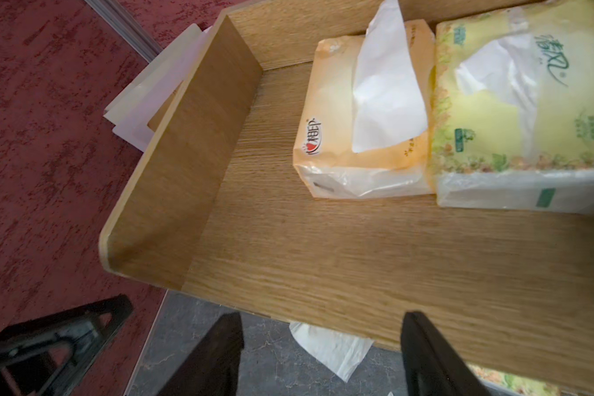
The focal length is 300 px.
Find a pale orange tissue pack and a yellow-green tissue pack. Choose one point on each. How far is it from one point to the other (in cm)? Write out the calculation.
Pale orange tissue pack: pixel (338, 173), depth ≈ 20.4 cm
Yellow-green tissue pack: pixel (540, 138), depth ≈ 15.1 cm
Offset across the image ≈ 10.1 cm
Depth offset = 20.4 − 15.1 = 5.3 cm
Distance = √(offset across the image² + depth offset²) = √(10.1² + 5.3²) = 11.4 cm
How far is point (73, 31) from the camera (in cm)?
58.4
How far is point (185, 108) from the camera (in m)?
0.268
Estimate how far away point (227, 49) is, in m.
0.317
